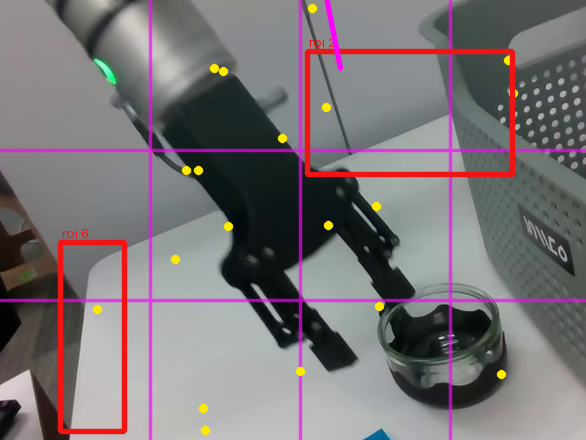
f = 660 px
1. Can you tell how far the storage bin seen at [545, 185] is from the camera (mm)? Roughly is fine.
330
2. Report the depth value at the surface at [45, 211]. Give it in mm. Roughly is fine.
814
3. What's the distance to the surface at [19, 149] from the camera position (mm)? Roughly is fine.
775
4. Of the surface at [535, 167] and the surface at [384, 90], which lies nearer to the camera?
surface at [535, 167]
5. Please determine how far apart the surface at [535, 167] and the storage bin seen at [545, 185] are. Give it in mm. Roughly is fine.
15
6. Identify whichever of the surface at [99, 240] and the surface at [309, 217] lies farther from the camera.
surface at [99, 240]
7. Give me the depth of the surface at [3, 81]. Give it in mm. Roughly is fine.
738
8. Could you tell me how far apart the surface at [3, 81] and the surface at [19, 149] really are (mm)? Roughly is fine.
80
